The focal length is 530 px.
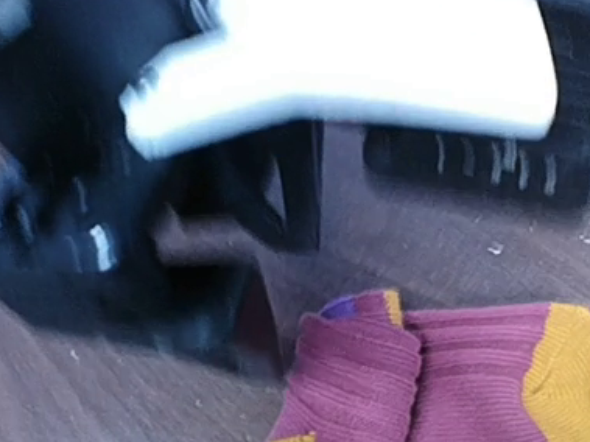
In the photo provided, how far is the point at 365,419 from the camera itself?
16.1cm

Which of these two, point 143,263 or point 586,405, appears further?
point 586,405

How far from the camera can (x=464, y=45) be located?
0.082m

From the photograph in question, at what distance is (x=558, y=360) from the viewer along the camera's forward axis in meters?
0.180

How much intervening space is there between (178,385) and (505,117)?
0.173 meters

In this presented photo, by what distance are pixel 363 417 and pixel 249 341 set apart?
72 mm

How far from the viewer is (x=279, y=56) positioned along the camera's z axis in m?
0.086

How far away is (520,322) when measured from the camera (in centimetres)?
18.3

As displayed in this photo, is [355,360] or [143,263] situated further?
[355,360]

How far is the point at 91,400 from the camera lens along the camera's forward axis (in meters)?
0.204

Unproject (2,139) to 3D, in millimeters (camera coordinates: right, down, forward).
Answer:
(-58, -16, 93)

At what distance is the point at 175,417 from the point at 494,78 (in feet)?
0.574

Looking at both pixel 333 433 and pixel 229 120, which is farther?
pixel 333 433

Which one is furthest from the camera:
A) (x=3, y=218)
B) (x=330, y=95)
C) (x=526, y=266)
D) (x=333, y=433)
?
(x=526, y=266)

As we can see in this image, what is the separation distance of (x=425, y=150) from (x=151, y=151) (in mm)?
48

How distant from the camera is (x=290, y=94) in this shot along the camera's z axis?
8.6 cm

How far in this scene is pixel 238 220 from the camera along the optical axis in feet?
0.366

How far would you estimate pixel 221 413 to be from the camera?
7.74 inches

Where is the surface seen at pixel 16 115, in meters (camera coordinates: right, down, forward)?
(-0.052, -0.020, 0.089)

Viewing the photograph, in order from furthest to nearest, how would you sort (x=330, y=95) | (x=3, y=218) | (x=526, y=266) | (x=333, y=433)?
(x=526, y=266), (x=333, y=433), (x=3, y=218), (x=330, y=95)

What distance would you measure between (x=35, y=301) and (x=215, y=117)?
2.08 inches

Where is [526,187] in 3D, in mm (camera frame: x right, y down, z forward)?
(39, -6, 82)

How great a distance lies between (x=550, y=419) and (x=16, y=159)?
18.8 centimetres
